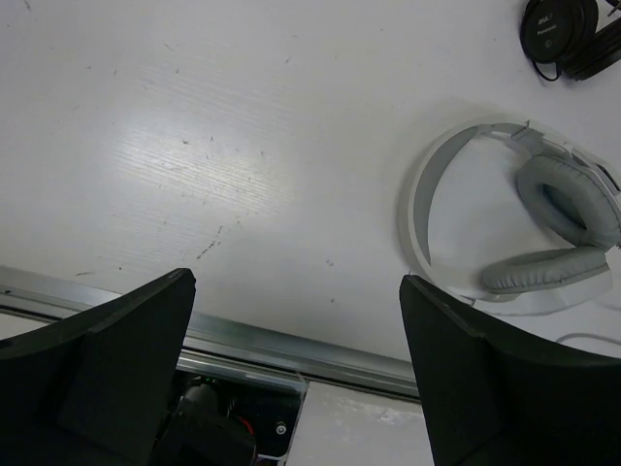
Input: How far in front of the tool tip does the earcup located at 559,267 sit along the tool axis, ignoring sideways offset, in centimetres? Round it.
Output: 12 cm
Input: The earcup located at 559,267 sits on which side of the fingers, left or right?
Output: right
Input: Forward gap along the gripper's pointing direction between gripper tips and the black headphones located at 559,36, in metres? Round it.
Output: 0.32 m
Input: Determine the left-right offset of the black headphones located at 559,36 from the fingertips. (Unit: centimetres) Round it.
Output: 25 cm to the right
